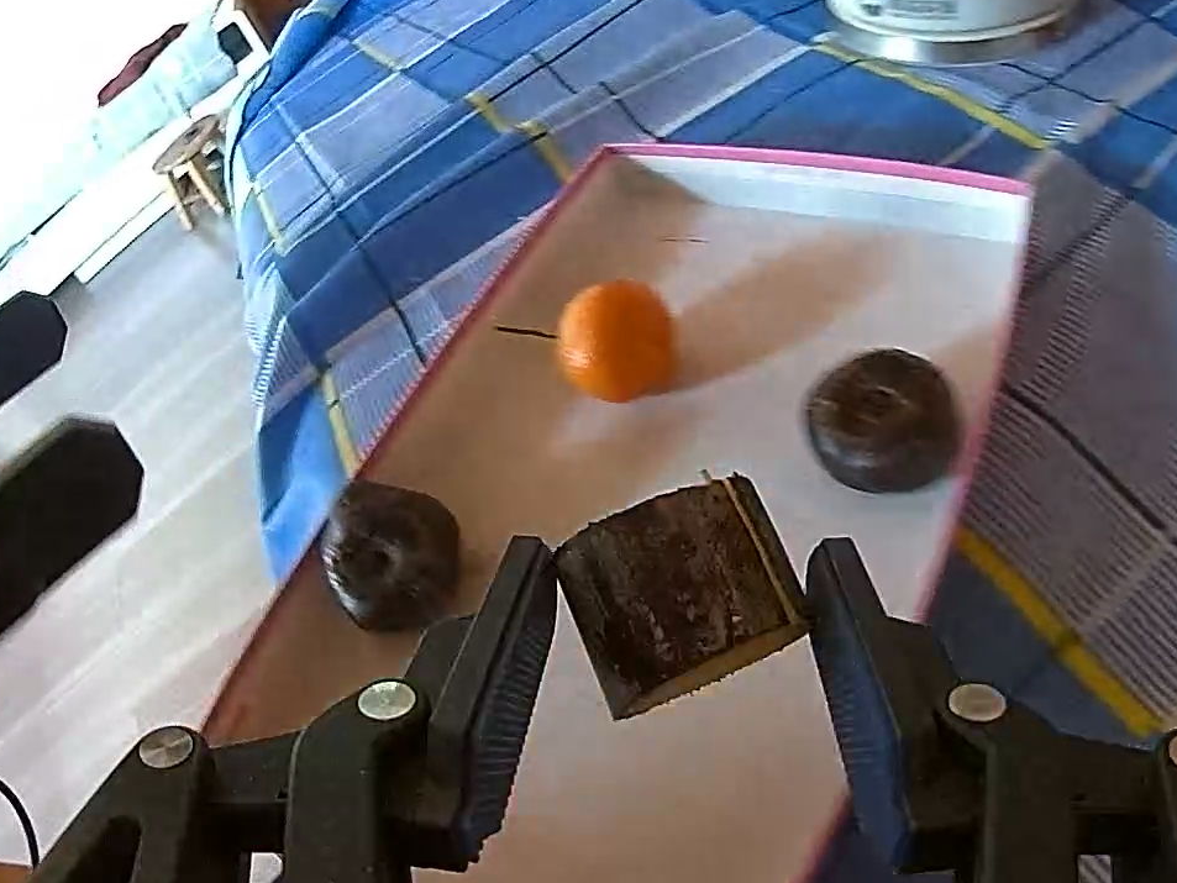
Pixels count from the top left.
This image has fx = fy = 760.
Q: In a horizontally flipped copy of this photo, is the dark fruit seen at x=883, y=430 to the right or left of the tangerine seen at x=616, y=330? Format: JSON
A: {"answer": "left"}
Q: If the dark fruit seen at x=883, y=430 were moved halfway toward the tangerine seen at x=616, y=330, would it then be right of the tangerine seen at x=616, y=330 in the camera's view? Format: JSON
A: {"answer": "yes"}
